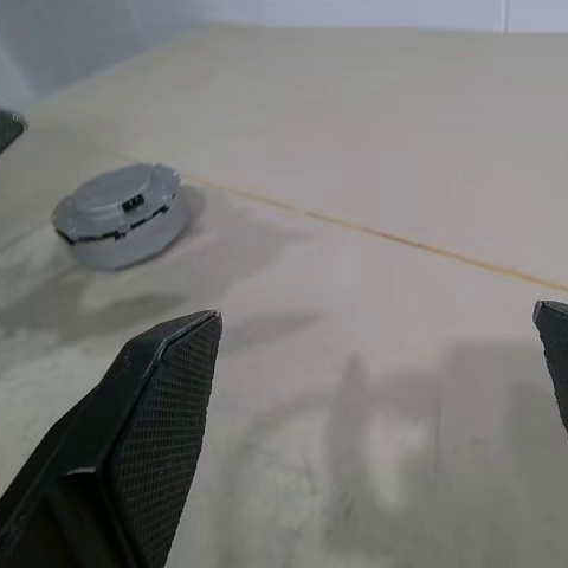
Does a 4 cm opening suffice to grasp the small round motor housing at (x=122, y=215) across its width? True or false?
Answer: False.
